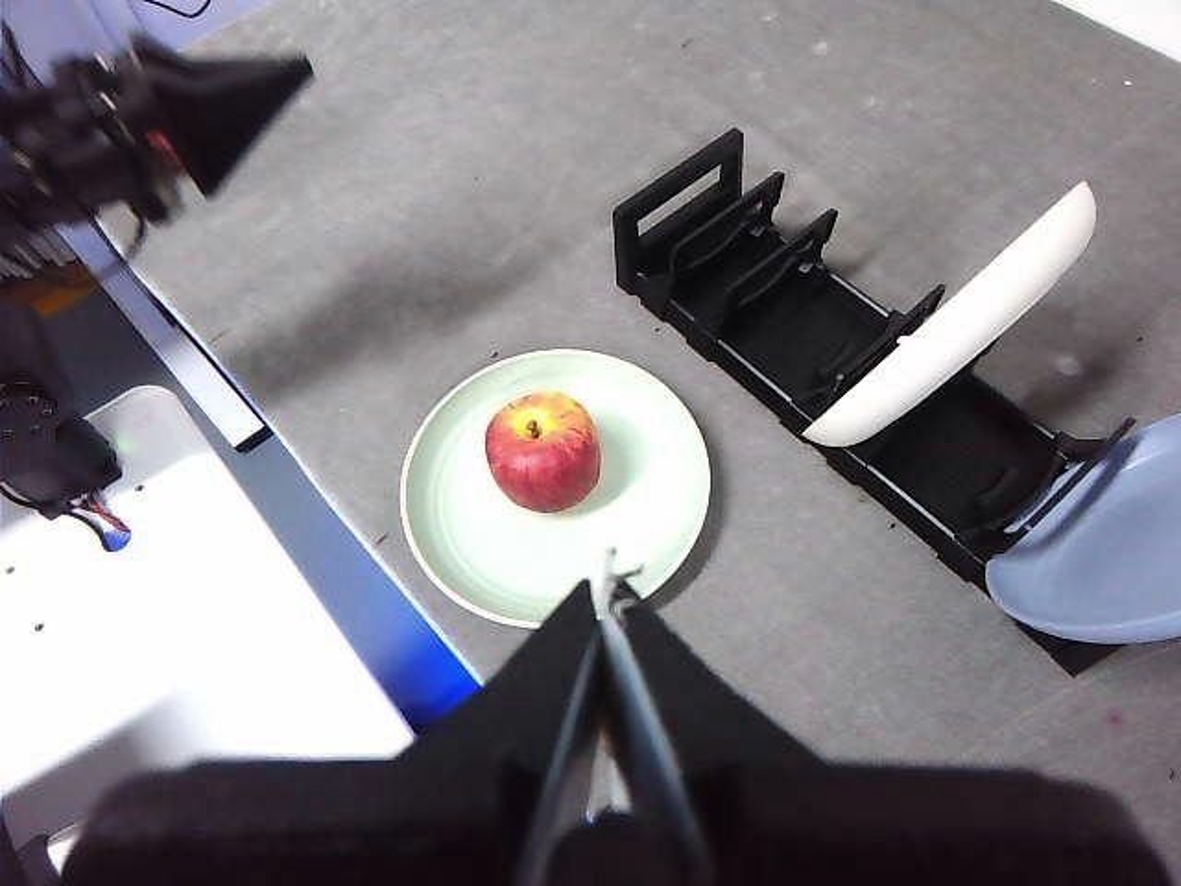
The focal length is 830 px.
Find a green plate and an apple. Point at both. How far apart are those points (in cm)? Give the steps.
Green plate: pixel (506, 562), depth ~ 52.7 cm
Apple: pixel (543, 438), depth ~ 49.6 cm
Offset across the image ~ 8.3 cm
Depth offset = 52.7 - 49.6 = 3.1 cm
Distance = sqrt(offset across the image**2 + depth offset**2) = sqrt(8.3**2 + 3.1**2) = 8.9 cm
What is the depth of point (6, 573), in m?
0.540
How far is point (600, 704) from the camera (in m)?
0.117
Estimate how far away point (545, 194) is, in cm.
69.2
